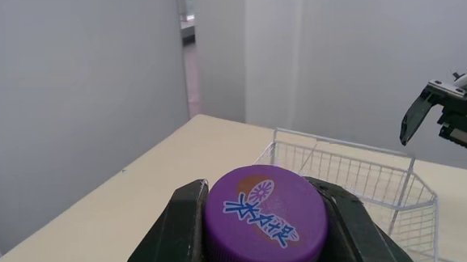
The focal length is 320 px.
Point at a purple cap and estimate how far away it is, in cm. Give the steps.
Pixel: (266, 223)
Edges: (205, 232), (326, 232)
Size in pixels = 326 − 205 = 121 px
Actual size ≈ 2.7 cm
Depth = focal length × actual size ÷ size in pixels = 320 × 2.7 ÷ 121 = 7.1 cm
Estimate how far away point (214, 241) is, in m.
0.071
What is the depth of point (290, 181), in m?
0.083
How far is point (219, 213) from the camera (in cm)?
7.5
